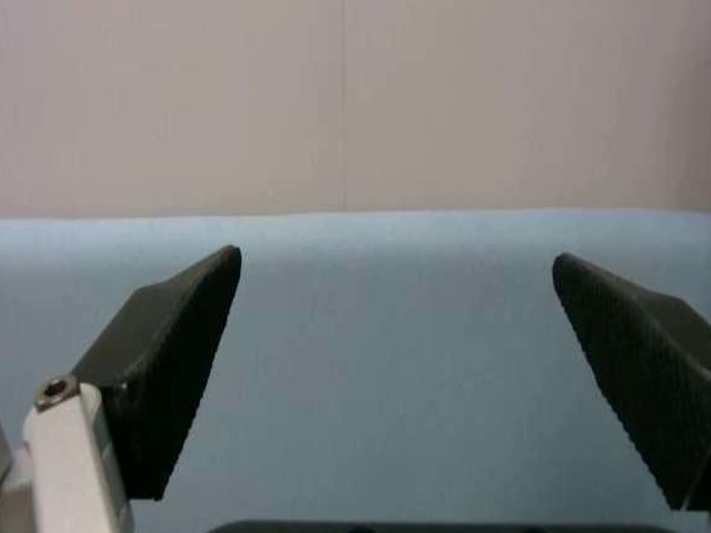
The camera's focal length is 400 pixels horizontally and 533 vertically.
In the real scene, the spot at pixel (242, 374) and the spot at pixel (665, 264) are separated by 0.613m, point to point.
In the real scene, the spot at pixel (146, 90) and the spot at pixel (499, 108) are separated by 0.538m, point to point.
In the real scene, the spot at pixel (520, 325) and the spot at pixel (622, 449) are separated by 0.234m, point to point.
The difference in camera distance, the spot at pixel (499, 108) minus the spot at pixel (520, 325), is 0.089m.
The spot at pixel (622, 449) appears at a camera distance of 0.597m.
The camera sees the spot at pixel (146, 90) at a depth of 0.563m.
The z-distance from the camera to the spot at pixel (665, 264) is 0.558m.
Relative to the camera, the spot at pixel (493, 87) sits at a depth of 0.637m.
